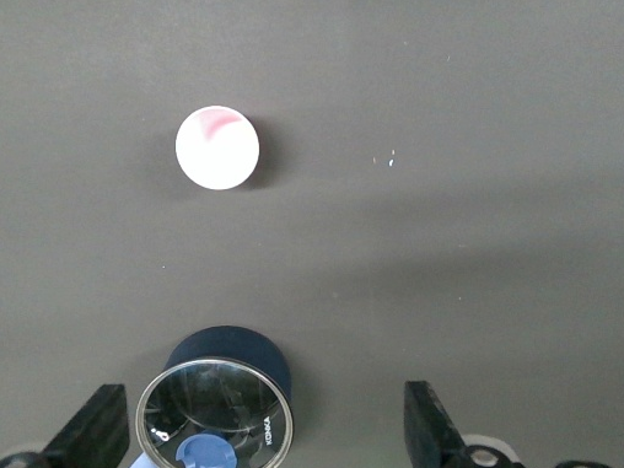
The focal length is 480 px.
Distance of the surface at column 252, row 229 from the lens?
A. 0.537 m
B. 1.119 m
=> A
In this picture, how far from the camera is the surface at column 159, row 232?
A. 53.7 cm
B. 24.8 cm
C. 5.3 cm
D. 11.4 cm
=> A
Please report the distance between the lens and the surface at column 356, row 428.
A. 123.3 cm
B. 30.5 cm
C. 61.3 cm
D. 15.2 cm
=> C
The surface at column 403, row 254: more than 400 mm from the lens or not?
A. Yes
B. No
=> A
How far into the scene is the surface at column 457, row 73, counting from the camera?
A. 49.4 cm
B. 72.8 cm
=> A
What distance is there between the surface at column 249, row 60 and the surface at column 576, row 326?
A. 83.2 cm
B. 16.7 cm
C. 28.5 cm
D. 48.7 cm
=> D
